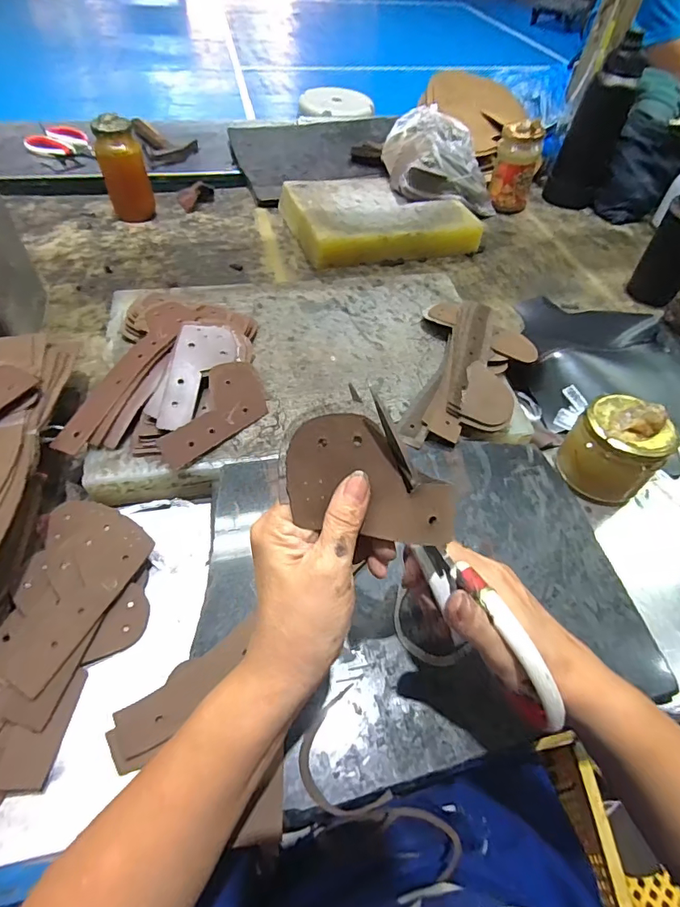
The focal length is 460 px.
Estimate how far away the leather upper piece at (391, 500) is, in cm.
23.9
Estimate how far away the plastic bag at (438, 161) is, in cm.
86.5
